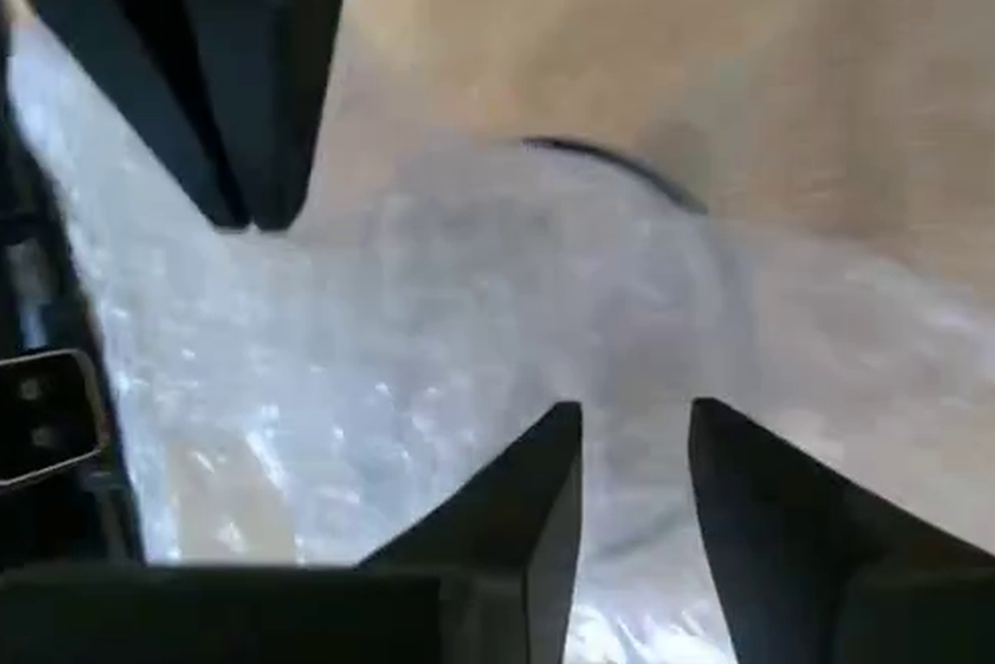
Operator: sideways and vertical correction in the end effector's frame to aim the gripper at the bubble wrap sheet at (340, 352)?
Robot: It's 10.2 cm to the left and 4.1 cm down in the gripper's frame.
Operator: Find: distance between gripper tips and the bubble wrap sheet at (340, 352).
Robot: 17.0 cm away.
